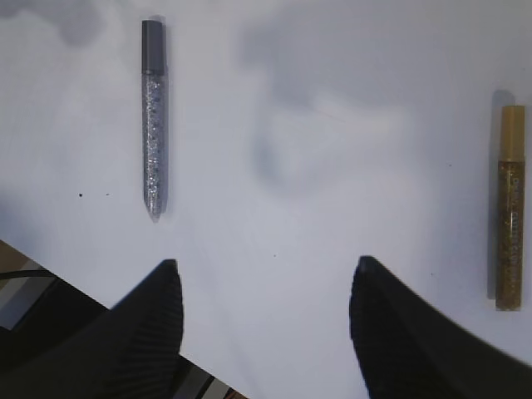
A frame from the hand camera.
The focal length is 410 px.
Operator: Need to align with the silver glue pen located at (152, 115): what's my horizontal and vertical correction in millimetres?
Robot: left 69mm / up 4mm
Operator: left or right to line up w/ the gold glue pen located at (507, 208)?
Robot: right
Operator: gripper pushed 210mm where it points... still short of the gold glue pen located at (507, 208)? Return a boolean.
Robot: false
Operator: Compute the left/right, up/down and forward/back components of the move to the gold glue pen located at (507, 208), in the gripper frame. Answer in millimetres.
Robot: right 147mm / down 41mm / forward 113mm
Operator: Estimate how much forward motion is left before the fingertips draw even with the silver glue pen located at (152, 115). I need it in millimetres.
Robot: about 159mm
